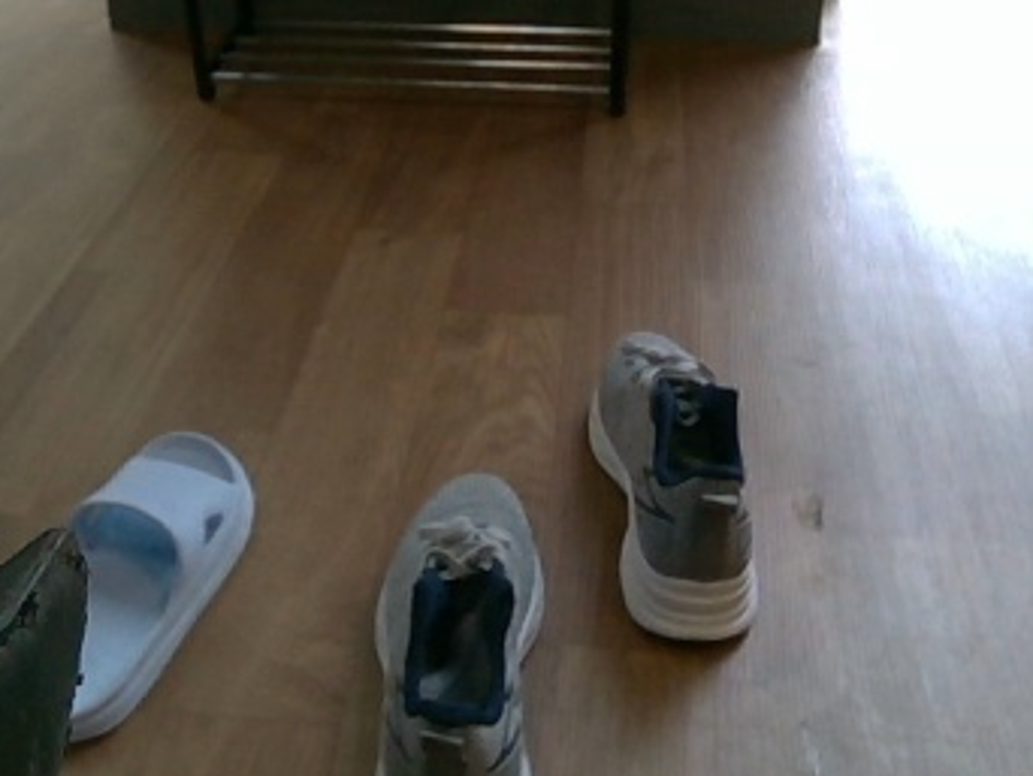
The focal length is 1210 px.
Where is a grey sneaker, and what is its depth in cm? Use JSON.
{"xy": [662, 430], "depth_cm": 72.5}
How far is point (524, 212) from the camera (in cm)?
121.9
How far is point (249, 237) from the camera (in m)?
1.178
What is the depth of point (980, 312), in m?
1.057
